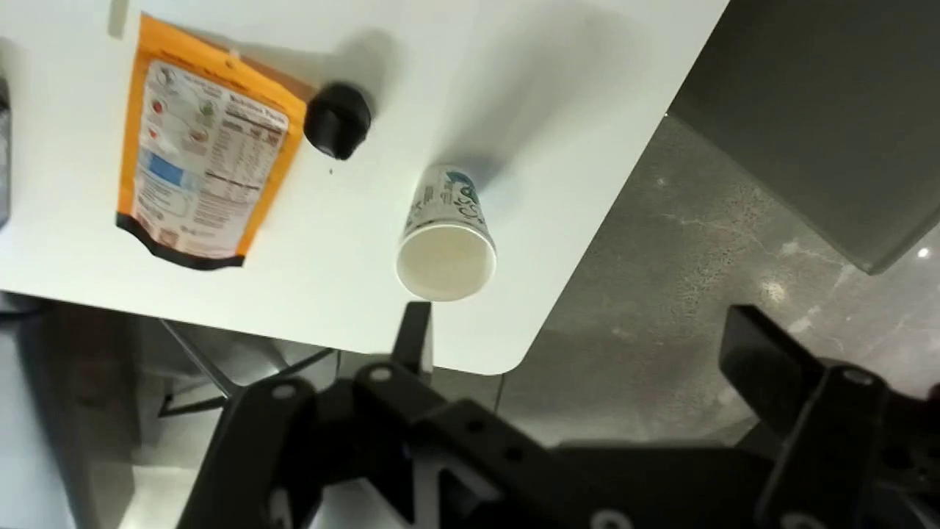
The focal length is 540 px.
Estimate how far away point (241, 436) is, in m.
0.095
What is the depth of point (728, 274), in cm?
162.1
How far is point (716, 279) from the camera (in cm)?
163.2
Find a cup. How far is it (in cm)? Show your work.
Position in the image: (447, 258)
Edge pixels: (406, 222), (495, 250)
Size in pixels = sqrt((495 - 406)^2 + (250 - 222)^2) = 93 px
Real size ≈ 7.9 cm
Depth = focal length * real size / size in pixels = 540 * 7.9 / 93 = 45.9 cm
